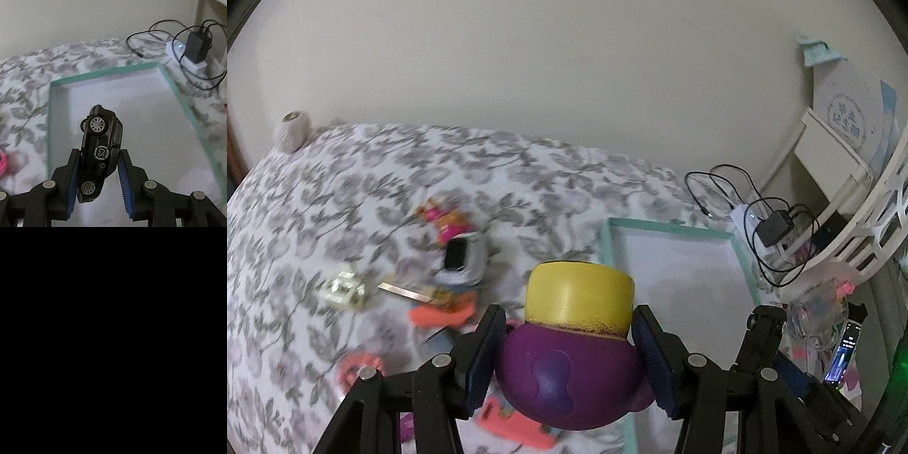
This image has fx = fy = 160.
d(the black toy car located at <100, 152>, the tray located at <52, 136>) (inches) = 7
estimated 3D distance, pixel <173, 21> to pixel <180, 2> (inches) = 3
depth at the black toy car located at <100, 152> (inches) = 4
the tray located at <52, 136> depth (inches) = 10
